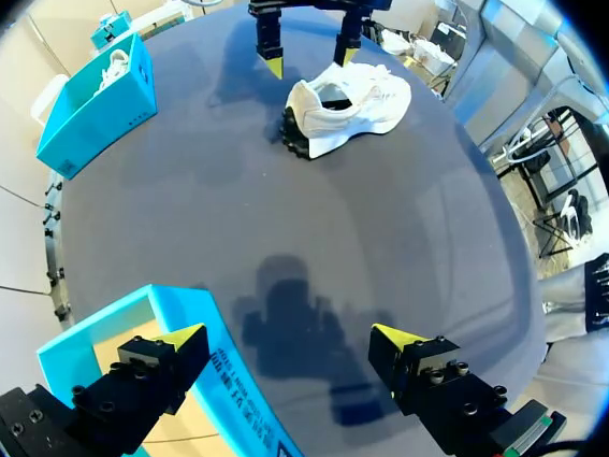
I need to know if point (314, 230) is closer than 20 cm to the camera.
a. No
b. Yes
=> a
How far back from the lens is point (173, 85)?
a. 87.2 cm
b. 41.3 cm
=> b
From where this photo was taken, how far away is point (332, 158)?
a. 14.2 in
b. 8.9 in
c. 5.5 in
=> a
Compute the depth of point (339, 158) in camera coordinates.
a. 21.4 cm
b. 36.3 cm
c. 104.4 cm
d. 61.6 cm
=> b
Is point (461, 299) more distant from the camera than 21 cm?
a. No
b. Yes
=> b
